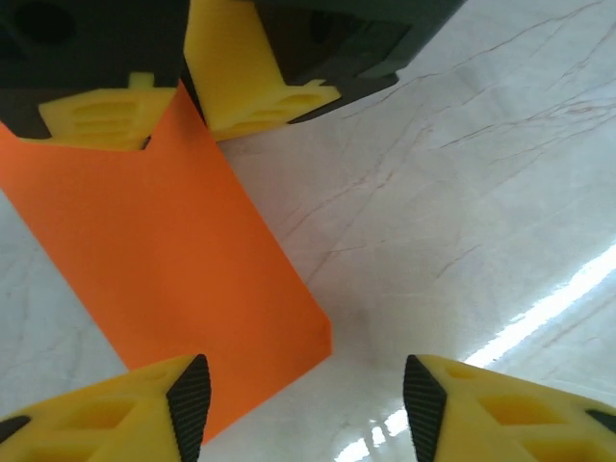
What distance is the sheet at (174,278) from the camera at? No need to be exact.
The camera is 0.14 metres from the sheet at (174,278).
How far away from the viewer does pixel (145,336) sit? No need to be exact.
Somewhere near 0.14 metres.
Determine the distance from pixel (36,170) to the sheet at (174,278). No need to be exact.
That's roughly 0.07 metres.
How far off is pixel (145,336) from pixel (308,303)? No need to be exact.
I'd say 0.06 metres.
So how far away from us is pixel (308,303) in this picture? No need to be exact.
Maybe 0.13 metres.
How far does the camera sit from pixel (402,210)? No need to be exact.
Maybe 0.13 metres.
